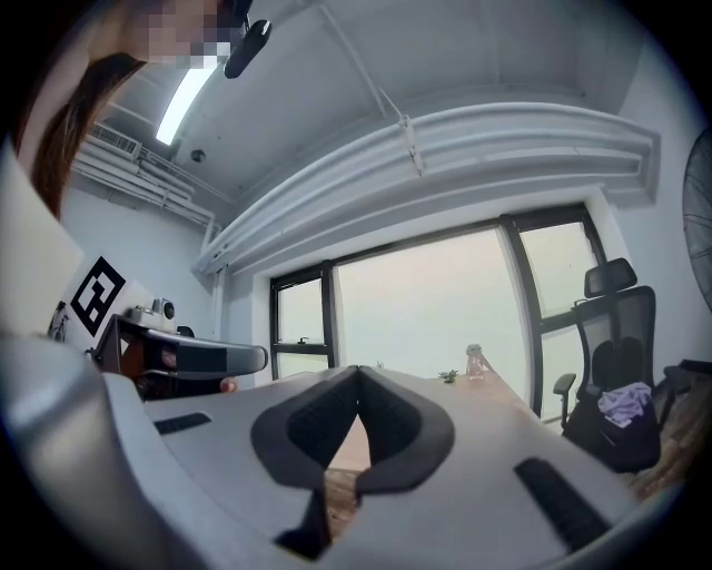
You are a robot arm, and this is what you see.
<question>Guess how far point (369, 295) is from the lens. [m] Number only.</question>
<answer>1.56</answer>
<question>Give me the range from the camera to point (227, 214). [m] Number only.</question>
<answer>2.32</answer>
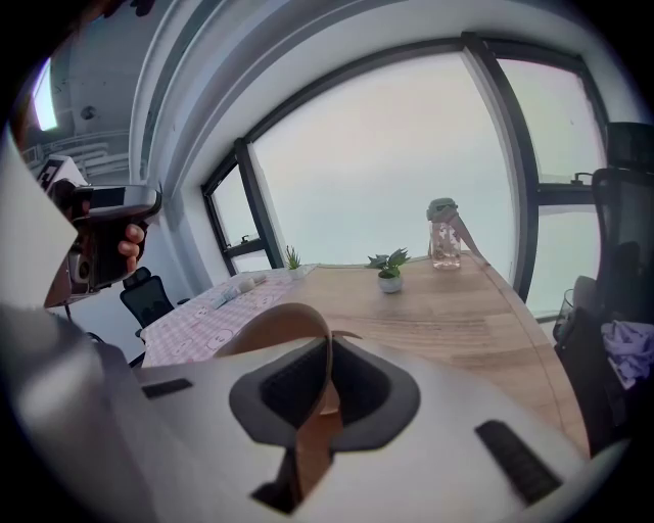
<question>Guess how far point (258, 181) is from the lens. [m] Number only.</question>
<answer>1.12</answer>
<question>Give me the range from the camera to point (449, 163). [m] Number only.</question>
<answer>0.56</answer>
